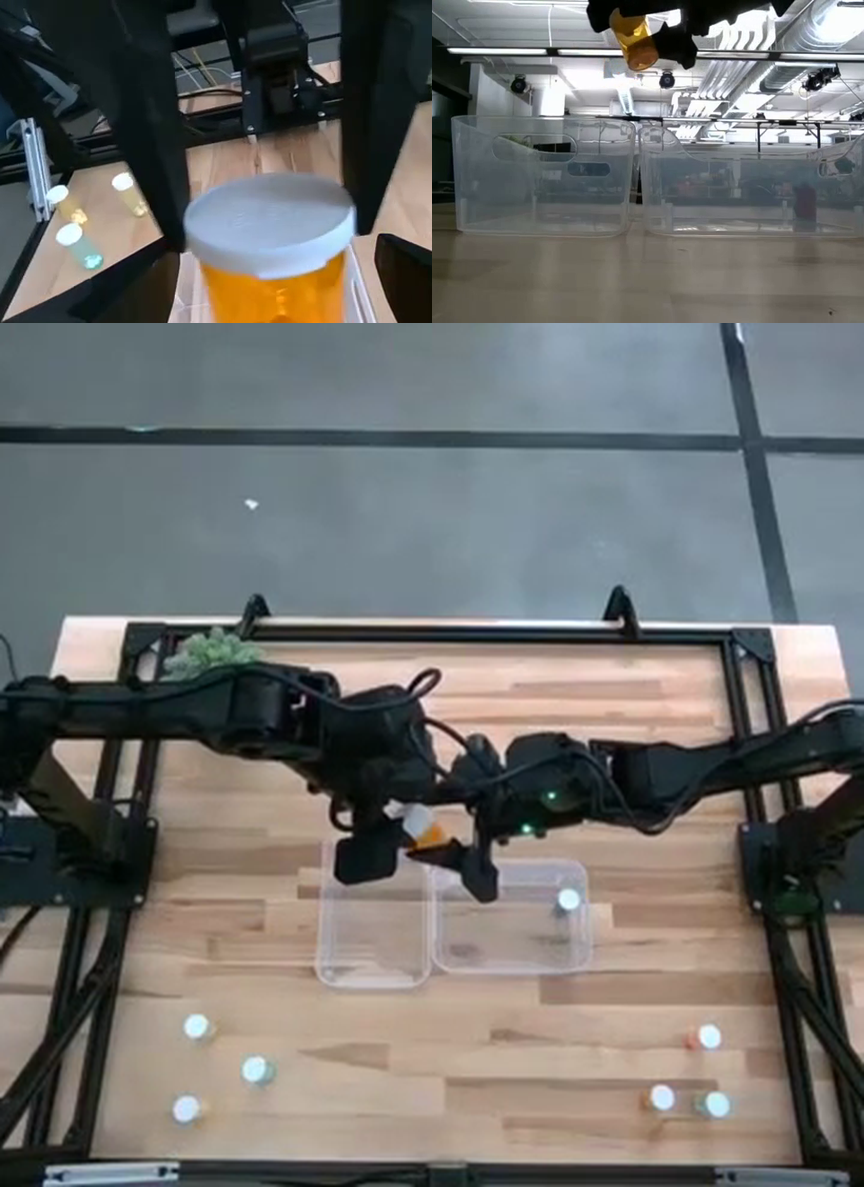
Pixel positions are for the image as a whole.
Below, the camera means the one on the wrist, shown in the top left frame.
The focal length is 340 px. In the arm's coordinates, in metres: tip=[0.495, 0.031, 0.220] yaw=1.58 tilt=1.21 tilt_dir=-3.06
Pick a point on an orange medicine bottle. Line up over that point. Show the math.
Orange medicine bottle: pixel (268, 284)
Going straight down, the gripper lands at: (282, 246)
Offset right in the image: about -0.002 m
Offset up in the image: about -0.028 m
Image right, in the arm's axes = (cos(yaw), sin(yaw)) = (cos(1.58), sin(1.58)) = (-0.009, 1.000)
Image up, in the arm's axes = (-sin(yaw), cos(yaw)) = (-1.000, -0.009)
Move = offset right * image right + offset up * image up = -0.002 * (-0.009, 1.000) + (-0.028) * (-1.000, -0.009) = (0.028, -0.002) m
Goal = tip + move = (0.495, 0.031) + (0.028, -0.002) = (0.523, 0.029) m
Distance to move = sqrt(0.028^2 + (-0.002)^2) = 0.028 m
Lined up already (within 0.02 m)? 0.028 >= 0.02, so no
